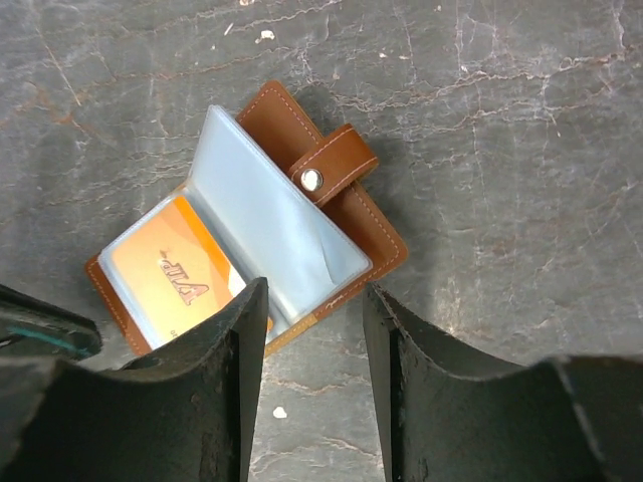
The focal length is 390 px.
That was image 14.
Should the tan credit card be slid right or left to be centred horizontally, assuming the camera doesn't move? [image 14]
Right
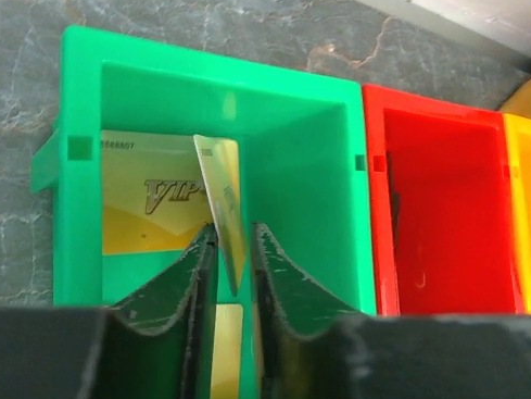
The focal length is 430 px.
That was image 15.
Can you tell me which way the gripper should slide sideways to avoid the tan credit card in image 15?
Right
